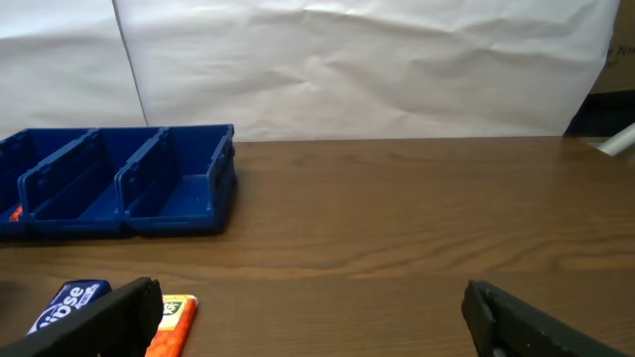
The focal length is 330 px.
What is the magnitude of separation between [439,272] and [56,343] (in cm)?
32.7

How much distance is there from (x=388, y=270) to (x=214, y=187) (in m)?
0.209

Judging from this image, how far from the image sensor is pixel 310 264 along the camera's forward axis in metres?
0.339

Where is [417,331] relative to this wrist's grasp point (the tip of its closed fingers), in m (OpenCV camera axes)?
(0.085, 0.095, 0.172)

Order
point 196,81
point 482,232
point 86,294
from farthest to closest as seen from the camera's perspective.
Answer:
point 196,81, point 482,232, point 86,294

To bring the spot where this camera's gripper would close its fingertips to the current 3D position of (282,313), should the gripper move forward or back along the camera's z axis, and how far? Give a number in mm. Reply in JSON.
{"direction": "forward", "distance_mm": 188}

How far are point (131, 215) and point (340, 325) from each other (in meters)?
0.247

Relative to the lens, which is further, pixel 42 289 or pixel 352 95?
pixel 352 95

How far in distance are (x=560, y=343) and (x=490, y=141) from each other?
0.636 metres

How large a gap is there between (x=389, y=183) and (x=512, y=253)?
0.185 meters

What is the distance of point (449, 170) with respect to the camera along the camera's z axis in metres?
0.522

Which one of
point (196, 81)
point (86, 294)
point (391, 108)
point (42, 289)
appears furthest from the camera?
point (391, 108)

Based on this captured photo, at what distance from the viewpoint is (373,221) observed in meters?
0.405

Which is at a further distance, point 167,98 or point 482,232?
point 167,98

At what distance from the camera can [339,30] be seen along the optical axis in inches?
20.27

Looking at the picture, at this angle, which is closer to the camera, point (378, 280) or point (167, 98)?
point (378, 280)

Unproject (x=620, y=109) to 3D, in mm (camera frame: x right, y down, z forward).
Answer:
(591, -140, 626)

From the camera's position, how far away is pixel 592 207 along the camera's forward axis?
429 mm

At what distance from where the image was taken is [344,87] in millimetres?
564

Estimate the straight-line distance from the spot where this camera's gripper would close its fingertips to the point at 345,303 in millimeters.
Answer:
214

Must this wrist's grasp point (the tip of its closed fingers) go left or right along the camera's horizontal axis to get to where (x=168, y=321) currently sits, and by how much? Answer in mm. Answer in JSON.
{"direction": "left", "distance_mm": 120}

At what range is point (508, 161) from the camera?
0.550 m

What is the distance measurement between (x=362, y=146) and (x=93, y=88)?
0.469 meters

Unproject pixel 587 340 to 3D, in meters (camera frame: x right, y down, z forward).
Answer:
(0.054, 0.032, 0.064)

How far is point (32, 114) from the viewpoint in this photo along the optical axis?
56.0cm

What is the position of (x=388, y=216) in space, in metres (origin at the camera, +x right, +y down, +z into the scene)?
(0.092, 0.044, 0.413)

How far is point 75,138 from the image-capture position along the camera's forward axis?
1.487ft
